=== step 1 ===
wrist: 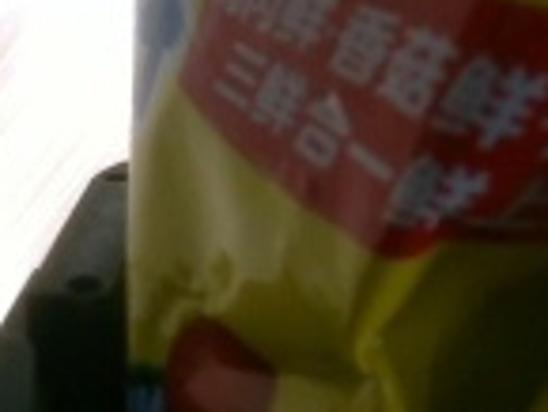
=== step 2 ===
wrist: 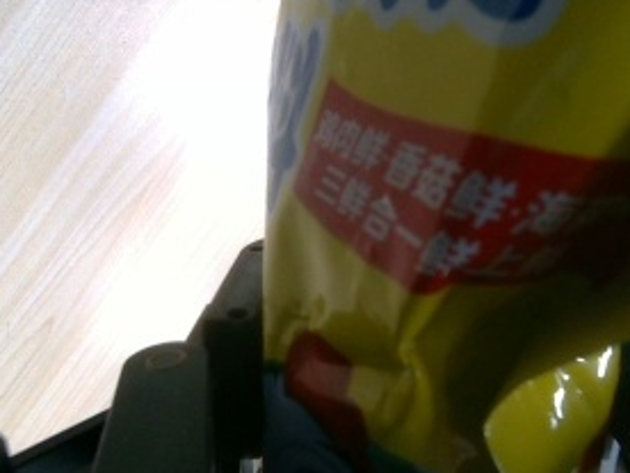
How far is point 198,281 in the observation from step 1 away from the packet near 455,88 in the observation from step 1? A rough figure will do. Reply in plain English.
About 3 cm apart.
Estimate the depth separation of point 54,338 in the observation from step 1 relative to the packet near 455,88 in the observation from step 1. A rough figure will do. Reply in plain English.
Looks like 3 cm.
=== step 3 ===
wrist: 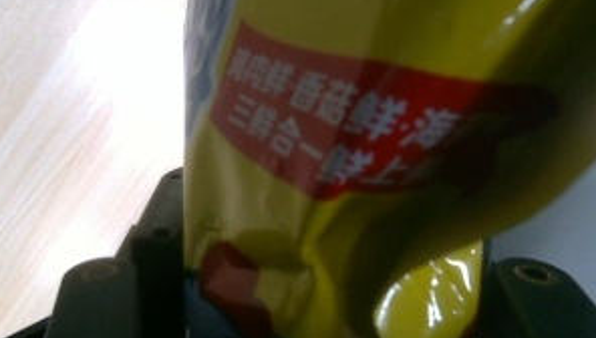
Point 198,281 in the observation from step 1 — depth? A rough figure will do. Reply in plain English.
Its depth is about 7 cm.
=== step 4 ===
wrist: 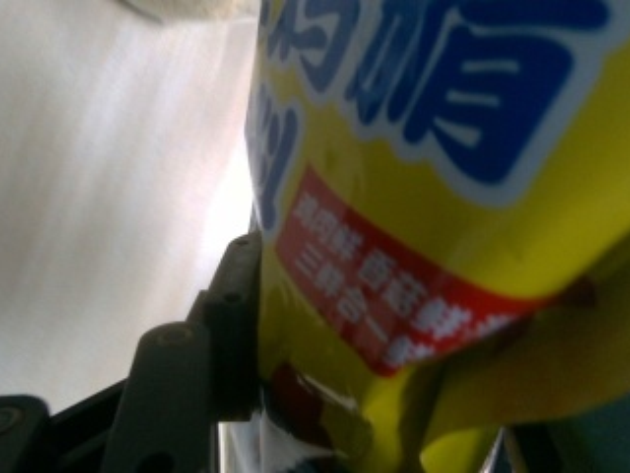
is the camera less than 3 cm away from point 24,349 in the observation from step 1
Nope.
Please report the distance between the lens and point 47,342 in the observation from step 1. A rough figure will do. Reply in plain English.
It's roughly 8 cm from the lens.
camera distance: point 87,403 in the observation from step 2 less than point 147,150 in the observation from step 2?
Nope.
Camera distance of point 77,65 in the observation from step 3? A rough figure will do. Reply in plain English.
Depth: 23 cm.
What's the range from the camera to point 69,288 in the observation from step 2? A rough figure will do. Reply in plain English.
It's 29 cm away.
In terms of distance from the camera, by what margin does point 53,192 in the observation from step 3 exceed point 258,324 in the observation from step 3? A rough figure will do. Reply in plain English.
Close to 21 cm.
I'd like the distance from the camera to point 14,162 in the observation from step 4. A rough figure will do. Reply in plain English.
Roughly 14 cm from the viewpoint.
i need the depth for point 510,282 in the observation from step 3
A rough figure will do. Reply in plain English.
I'd estimate 7 cm.
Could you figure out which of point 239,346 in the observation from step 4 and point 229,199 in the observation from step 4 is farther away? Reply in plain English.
Looks like point 229,199 in the observation from step 4.
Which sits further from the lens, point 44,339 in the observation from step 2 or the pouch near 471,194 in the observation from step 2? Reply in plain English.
Point 44,339 in the observation from step 2 is more distant.
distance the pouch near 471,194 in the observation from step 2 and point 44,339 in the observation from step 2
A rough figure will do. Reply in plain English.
It's about 32 cm.
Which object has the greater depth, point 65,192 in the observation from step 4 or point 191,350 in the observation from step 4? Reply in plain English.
It's point 65,192 in the observation from step 4.
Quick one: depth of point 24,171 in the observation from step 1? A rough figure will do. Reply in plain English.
Around 36 cm.
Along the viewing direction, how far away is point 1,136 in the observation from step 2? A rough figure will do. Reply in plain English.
Its depth is about 20 cm.
